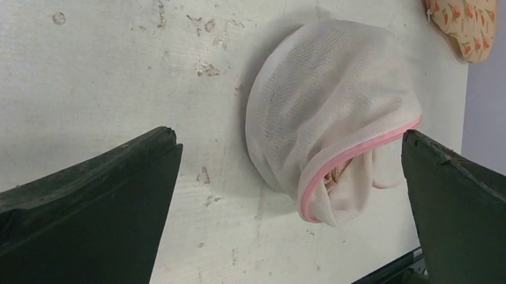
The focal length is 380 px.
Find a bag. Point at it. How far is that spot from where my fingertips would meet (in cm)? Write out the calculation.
Where the fingertips would meet: at (288, 136), depth: about 14.9 cm
Bag: at (332, 110), depth: about 25.7 cm
Forward = object depth - fingertip depth = 25.7 - 14.9 = 10.8 cm
Right of the fingertips: about 2.6 cm
Down from the fingertips: about -0.5 cm
Distance = sqrt(forward^2 + right^2 + down^2) = sqrt(10.8^2 + 2.6^2 + (-0.5)^2) = 11.1 cm
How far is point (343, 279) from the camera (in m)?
0.445
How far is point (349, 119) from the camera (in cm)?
25.2
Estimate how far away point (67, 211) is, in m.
0.079
